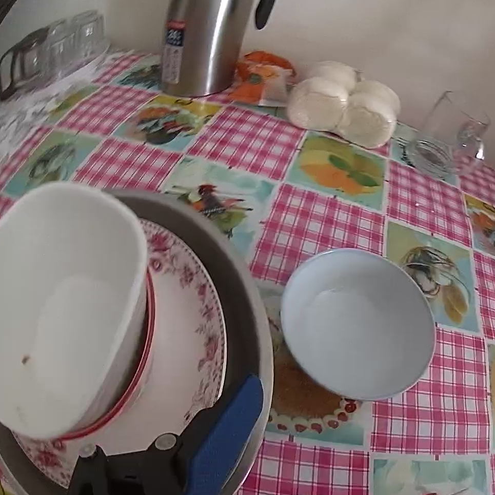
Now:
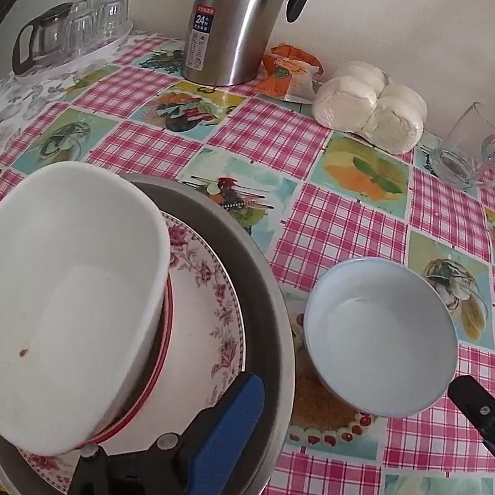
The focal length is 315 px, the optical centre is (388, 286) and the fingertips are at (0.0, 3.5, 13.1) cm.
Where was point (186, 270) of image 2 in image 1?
[170, 273]
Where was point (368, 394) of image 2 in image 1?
[350, 381]
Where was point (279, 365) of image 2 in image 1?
[258, 357]
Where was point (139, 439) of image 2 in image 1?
[131, 432]
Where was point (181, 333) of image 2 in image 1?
[167, 331]
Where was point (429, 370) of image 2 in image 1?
[408, 354]
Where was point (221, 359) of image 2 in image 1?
[206, 354]
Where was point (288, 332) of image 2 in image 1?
[265, 325]
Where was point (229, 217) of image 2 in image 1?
[209, 222]
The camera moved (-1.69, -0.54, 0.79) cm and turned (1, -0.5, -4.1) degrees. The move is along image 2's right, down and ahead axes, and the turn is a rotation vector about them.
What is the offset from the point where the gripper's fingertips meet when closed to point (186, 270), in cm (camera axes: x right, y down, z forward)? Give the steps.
Same point in image 1: (170, 273)
Lens distortion: too large to triangulate
Depth ≈ 17.1 cm
Right of the camera ≈ -12.9 cm
Down from the camera ≈ -1.0 cm
From the fingertips = (right, down, depth) - fingertips = (-12.9, -1.0, 17.1) - (0.0, 3.5, 13.1) = (-12.9, -4.5, 4.0) cm
Would the fingertips close on that exact spot? no
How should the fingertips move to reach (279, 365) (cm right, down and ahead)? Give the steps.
Same point in image 1: (258, 357)
Lens distortion: too large to triangulate
Depth ≈ 15.9 cm
Right of the camera ≈ -5.8 cm
Down from the camera ≈ 4.3 cm
From the fingertips = (right, down, depth) - fingertips = (-5.8, 4.3, 15.9) - (0.0, 3.5, 13.1) = (-5.8, 0.8, 2.8) cm
Would the fingertips close on that exact spot? no
